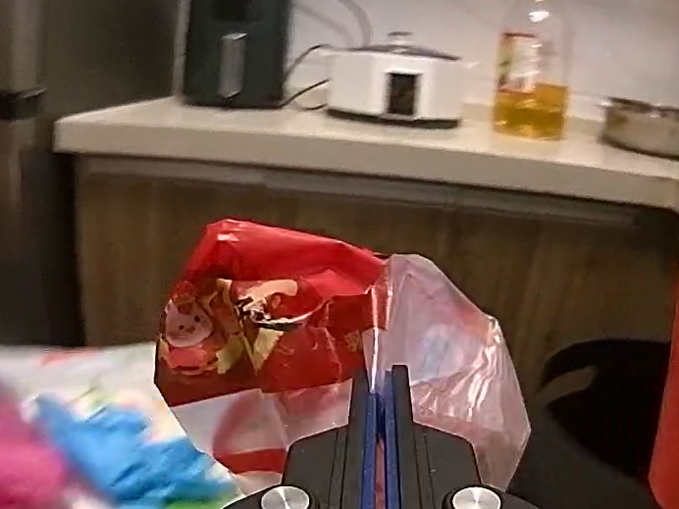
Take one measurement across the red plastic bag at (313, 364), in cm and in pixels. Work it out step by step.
Physical size ≈ 9.5 cm
Endpoints: (161, 335), (523, 405)
Size in pixels = sqrt((523 - 161)^2 + (405 - 335)^2) = 369 px
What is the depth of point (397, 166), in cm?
85.6
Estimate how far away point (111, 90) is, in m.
1.012
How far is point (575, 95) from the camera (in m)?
1.377
